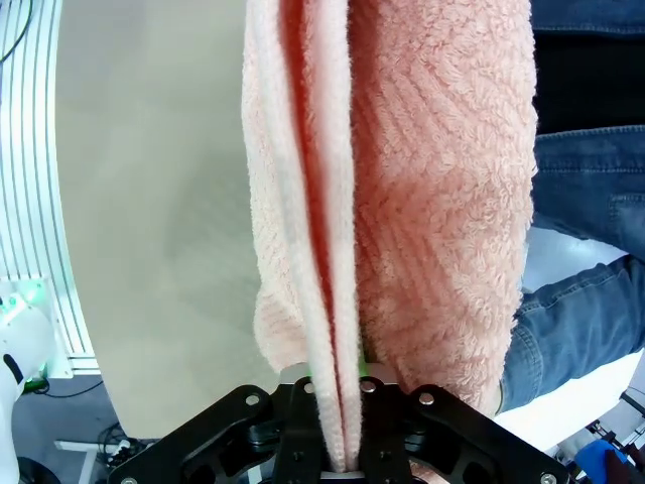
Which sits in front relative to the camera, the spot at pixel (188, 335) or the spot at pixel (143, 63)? spot at pixel (143, 63)
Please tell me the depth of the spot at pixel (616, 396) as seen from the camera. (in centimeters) 113.3
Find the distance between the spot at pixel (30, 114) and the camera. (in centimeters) 49.7
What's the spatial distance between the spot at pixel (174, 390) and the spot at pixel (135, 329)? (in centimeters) 13.8
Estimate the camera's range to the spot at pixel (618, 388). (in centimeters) 111.0
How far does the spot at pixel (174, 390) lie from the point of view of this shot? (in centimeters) 58.1
